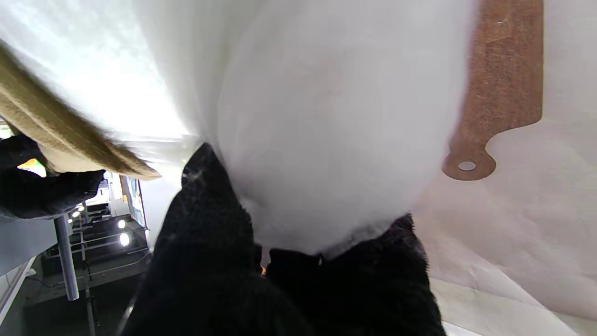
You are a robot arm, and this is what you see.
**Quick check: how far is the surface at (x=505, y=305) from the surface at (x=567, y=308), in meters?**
0.064m.

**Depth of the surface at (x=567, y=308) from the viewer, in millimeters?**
300mm.

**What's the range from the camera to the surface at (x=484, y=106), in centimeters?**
34.8cm.

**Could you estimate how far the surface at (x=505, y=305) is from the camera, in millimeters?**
348mm.

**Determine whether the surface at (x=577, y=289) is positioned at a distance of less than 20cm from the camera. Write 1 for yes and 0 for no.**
0

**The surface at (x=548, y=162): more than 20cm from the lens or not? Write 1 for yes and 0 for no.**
1

